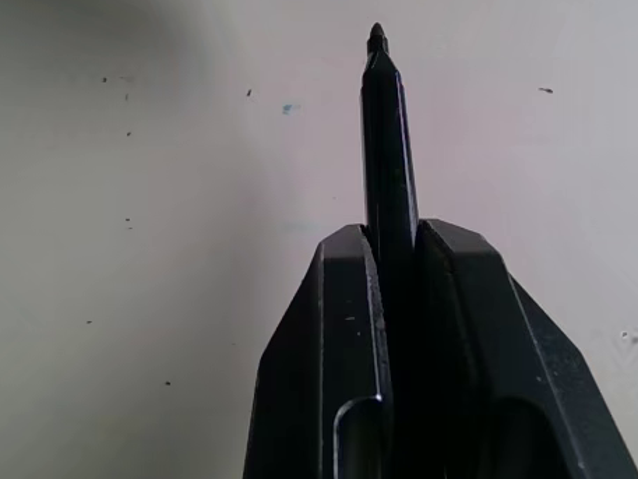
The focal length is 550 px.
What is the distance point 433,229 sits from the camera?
84 mm

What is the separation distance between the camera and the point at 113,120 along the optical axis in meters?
0.150

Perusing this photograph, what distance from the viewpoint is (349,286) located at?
7.2cm

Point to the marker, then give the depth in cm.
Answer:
[387, 165], 9.3 cm

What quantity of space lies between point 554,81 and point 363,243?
0.117 meters

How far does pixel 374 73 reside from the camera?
4.09 inches

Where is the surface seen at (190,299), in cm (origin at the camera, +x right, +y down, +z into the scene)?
(-2.8, 1.3, 12.2)

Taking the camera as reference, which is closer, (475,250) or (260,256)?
(475,250)

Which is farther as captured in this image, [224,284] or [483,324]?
[224,284]

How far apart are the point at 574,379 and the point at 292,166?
0.312 feet

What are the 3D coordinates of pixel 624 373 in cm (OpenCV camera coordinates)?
(6.8, 3.0, 12.3)

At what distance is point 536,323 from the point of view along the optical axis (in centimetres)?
6.7

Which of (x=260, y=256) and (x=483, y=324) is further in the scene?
(x=260, y=256)

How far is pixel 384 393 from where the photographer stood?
60 millimetres

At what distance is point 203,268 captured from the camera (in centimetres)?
12.7

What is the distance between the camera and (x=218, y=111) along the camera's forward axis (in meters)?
0.152

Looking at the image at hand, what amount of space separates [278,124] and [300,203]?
0.088 ft

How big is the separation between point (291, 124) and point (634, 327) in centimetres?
9.9
